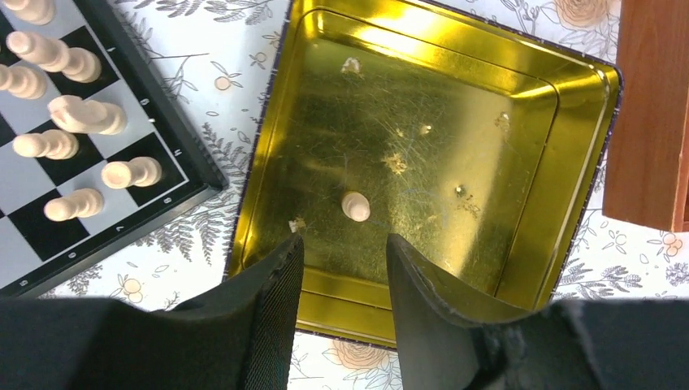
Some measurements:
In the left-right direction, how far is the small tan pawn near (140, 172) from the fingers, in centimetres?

Around 11 cm to the left.

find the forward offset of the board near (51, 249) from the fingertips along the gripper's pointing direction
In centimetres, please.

Close to 2 cm.

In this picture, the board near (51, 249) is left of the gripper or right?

I'd say left.

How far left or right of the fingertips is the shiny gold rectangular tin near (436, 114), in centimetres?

Looks like 6 cm to the right.

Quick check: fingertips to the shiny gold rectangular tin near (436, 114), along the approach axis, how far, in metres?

Roughly 0.10 m ahead of the tips.

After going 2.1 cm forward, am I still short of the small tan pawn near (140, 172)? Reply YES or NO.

YES

